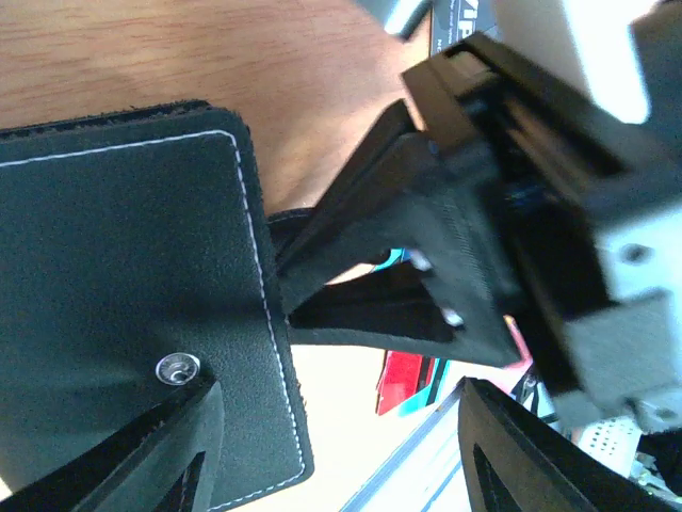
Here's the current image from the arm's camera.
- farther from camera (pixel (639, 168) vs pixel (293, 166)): pixel (293, 166)
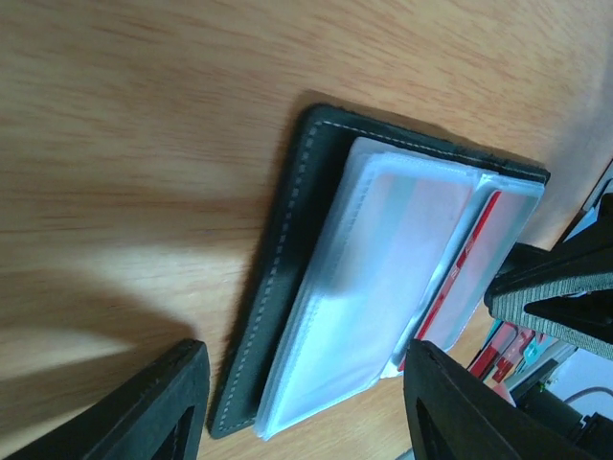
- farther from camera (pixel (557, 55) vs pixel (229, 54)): pixel (557, 55)
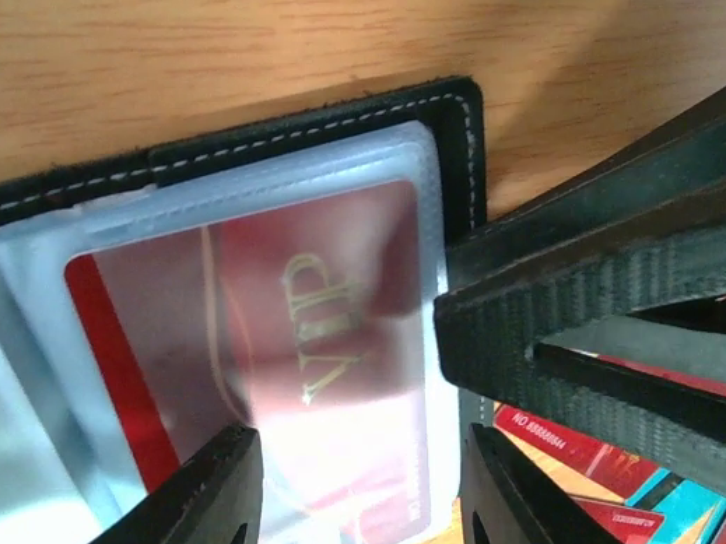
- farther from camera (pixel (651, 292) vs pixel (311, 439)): pixel (311, 439)
